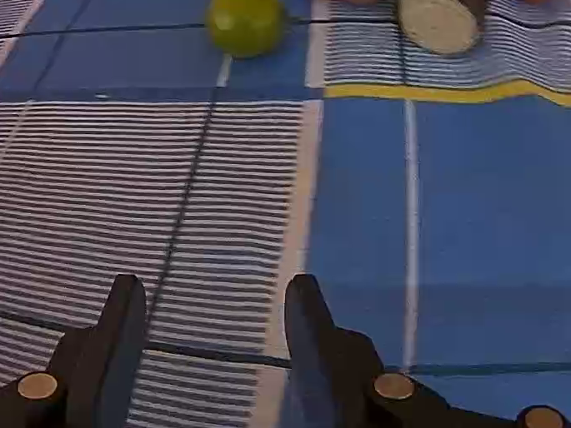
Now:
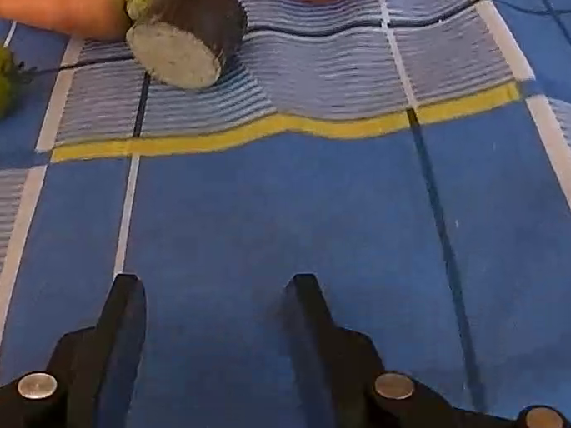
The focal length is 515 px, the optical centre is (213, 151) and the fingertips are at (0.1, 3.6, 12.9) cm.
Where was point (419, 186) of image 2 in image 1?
out of view
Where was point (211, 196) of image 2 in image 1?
[479, 137]
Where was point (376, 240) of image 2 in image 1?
out of view
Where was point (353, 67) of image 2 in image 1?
[563, 55]
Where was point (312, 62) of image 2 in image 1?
[533, 46]
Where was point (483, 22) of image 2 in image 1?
out of view
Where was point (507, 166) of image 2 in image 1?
out of view
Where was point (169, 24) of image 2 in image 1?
out of view
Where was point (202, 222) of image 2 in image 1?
[476, 156]
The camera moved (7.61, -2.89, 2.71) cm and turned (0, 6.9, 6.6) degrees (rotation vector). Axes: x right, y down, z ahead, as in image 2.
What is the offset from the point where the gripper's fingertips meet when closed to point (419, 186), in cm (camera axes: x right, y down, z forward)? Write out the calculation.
Same point in image 1: out of view, so can't triangulate
Estimated depth ≈ 14.1 cm
Right of the camera ≈ 6.0 cm
Down from the camera ≈ 1.0 cm
Offset = (right, down, depth) − fingertips = (6.0, 1.0, 14.1) − (0.1, 3.6, 12.9) = (5.9, -2.6, 1.2) cm
Would the fingertips close on that exact spot? no
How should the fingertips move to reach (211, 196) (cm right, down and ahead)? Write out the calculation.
Same point in image 1: (479, 137)
Lens distortion: too large to triangulate
Estimated depth ≈ 15.5 cm
Right of the camera = (x − centre x) × depth / focal length = (211 − 213) × 15.5 / 515 = -0.1 cm
Down from the camera = (y − centre y) × depth / focal length = (196 − 151) × 15.5 / 515 = 1.4 cm
Offset = (right, down, depth) − fingertips = (-0.1, 1.4, 15.5) − (0.1, 3.6, 12.9) = (-0.2, -2.2, 2.6) cm
Would the fingertips close on that exact spot? no
